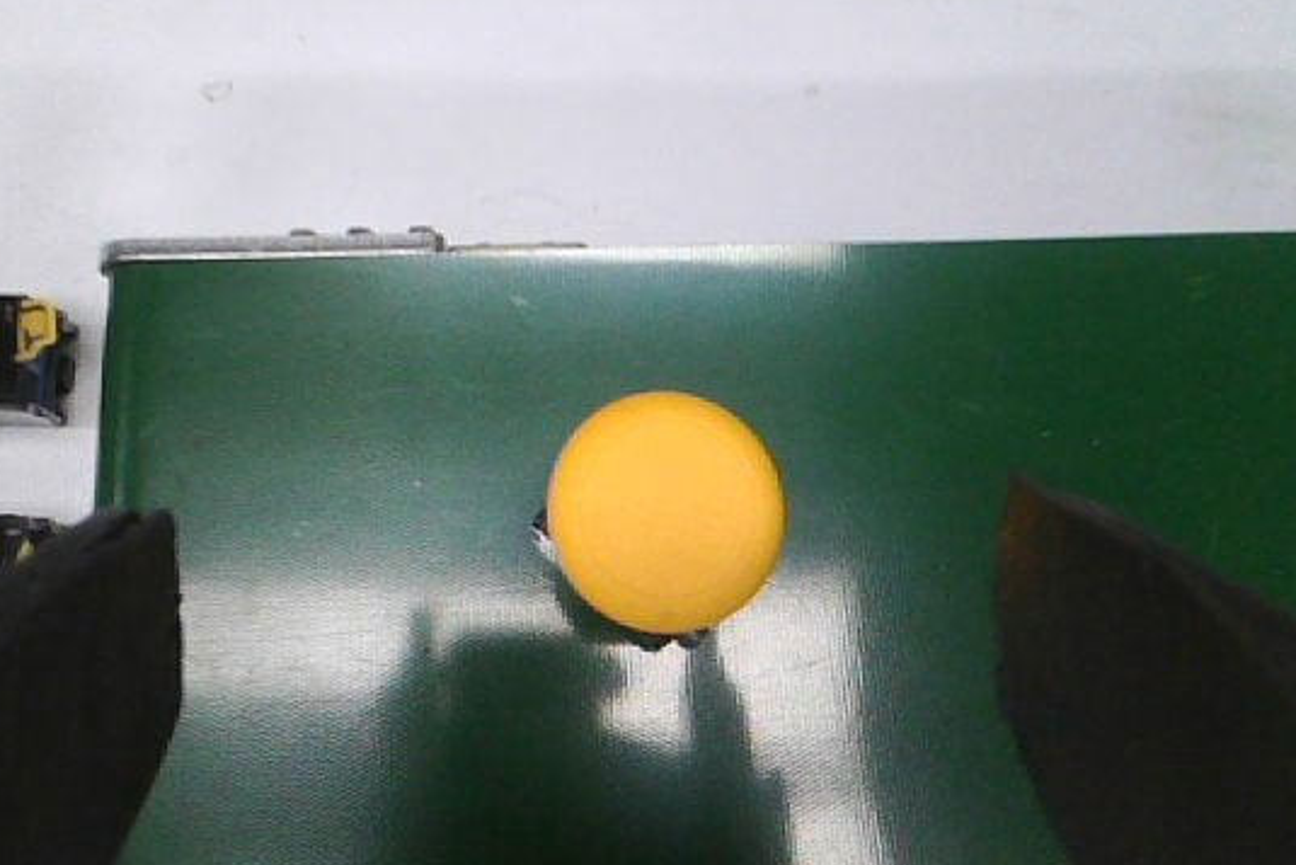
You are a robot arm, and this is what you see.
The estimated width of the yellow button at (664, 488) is 3.2 cm.
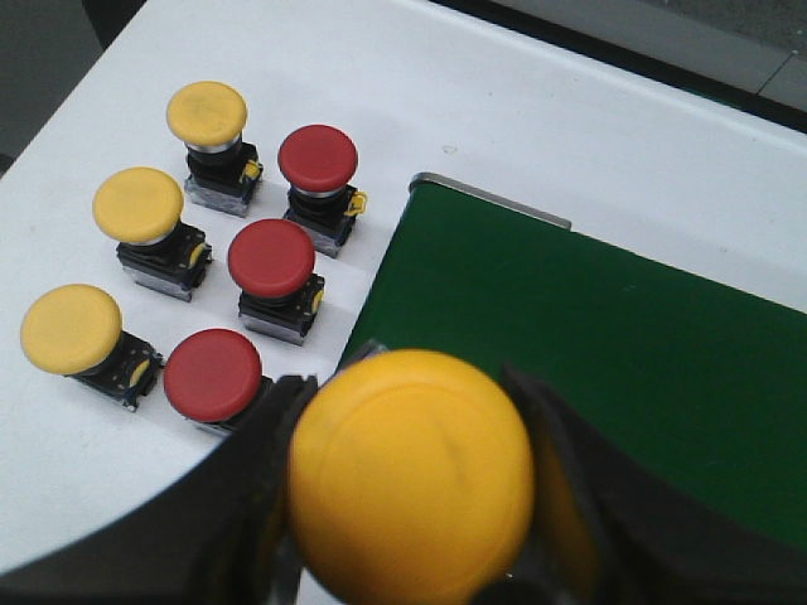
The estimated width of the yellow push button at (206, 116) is 3.7 cm.
